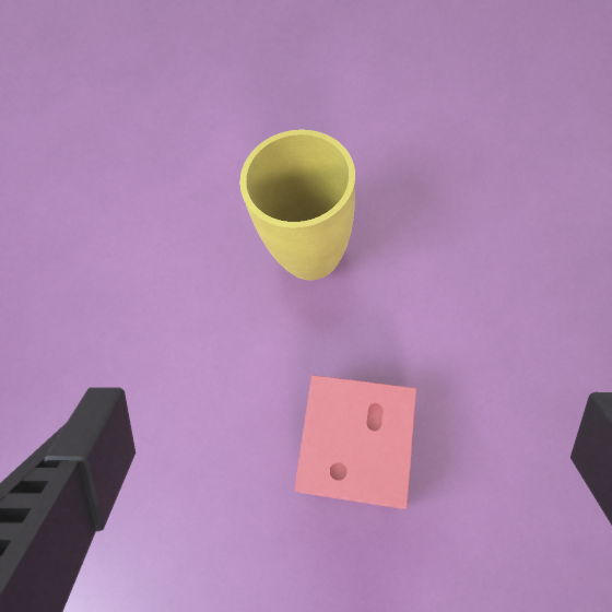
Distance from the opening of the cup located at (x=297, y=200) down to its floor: 4 inches
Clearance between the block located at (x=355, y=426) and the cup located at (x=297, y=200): 3 inches
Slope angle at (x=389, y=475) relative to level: 0 deg
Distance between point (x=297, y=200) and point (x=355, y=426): 6 inches
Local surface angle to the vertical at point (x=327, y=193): 7 deg
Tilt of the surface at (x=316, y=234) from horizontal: 89 deg
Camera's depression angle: 68 deg
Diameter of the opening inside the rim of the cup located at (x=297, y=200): 2 inches
